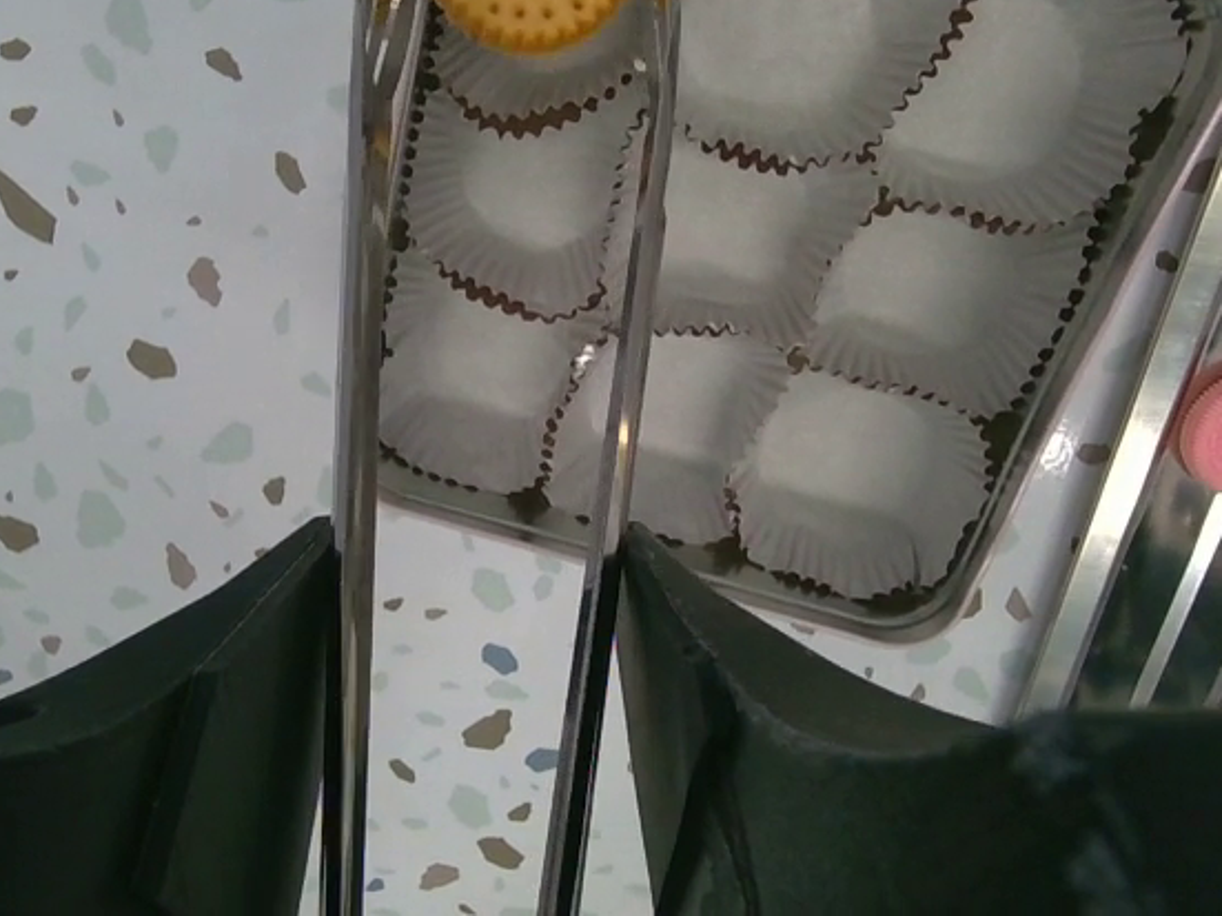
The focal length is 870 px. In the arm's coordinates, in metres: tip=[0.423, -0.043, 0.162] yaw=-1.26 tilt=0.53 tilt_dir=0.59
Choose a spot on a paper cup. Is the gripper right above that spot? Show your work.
Paper cup: at (1016, 134)
Spot straight below the gripper: (556, 350)
Error right in the picture ≈ 0.124 m
Error up in the picture ≈ 0.062 m
Picture right, in the arm's axes = (cos(yaw), sin(yaw)) = (cos(-1.26), sin(-1.26)) = (0.306, -0.952)
Picture up, in the arm's axes = (-sin(yaw), cos(yaw)) = (0.952, 0.306)
Move = error right * picture right + error up * picture up = 0.124 * (0.306, -0.952) + 0.062 * (0.952, 0.306) = (0.097, -0.099) m
New position = tip + move = (0.423, -0.043) + (0.097, -0.099) = (0.520, -0.142) m
Distance to move = sqrt(0.097^2 + (-0.099)^2) = 0.139 m
Lined up (within 0.02 m)? 0.139 >= 0.02, so no
